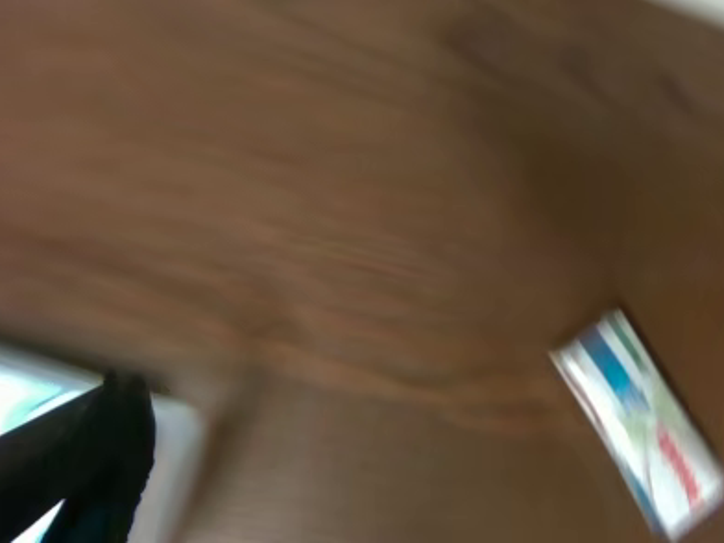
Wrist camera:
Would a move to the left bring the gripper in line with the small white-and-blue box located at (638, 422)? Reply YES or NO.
NO
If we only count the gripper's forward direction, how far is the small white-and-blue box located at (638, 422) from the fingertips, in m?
0.219
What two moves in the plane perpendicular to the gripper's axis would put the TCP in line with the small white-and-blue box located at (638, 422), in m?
0.120 to the right, 0.211 down
